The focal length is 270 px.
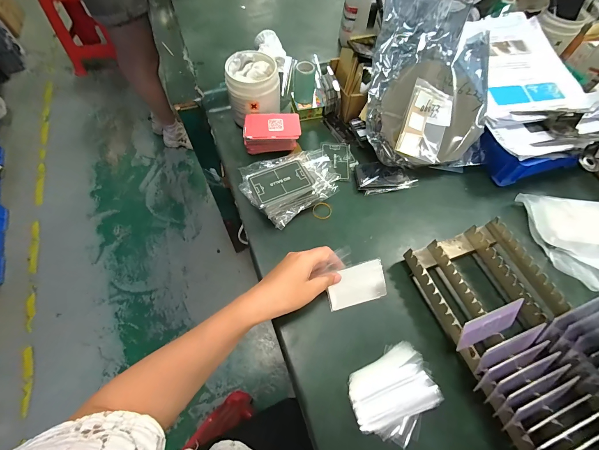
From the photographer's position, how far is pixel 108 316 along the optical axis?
1059 mm

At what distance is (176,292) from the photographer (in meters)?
1.118

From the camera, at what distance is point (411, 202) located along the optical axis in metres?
0.477

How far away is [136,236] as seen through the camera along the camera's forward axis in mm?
1219

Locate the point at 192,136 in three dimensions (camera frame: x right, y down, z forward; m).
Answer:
(-0.246, -0.202, 0.620)

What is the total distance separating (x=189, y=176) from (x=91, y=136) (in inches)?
25.30

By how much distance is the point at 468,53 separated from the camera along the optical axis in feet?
1.462

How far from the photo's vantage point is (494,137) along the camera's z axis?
458 millimetres

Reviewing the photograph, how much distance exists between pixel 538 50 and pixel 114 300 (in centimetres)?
151.1

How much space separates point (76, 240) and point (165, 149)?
602 mm

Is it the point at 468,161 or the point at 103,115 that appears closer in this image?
the point at 468,161

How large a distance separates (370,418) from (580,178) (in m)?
0.568

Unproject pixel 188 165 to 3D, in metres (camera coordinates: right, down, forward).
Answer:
(-0.578, -0.308, 1.411)

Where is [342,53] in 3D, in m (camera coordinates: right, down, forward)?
(0.087, -0.345, 0.545)

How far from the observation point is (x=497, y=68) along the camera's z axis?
0.527 meters

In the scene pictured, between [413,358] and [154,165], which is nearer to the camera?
[413,358]

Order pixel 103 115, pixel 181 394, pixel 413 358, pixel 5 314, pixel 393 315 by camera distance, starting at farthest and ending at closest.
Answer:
pixel 103 115 > pixel 5 314 > pixel 393 315 > pixel 413 358 > pixel 181 394

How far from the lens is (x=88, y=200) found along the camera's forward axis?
1319mm

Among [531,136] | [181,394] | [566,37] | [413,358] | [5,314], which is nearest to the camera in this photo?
[181,394]

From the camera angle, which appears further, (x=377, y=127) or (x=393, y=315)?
(x=377, y=127)

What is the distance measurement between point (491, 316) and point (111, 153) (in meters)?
1.736

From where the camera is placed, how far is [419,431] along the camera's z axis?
32.0 cm

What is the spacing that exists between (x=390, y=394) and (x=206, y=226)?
1083 mm
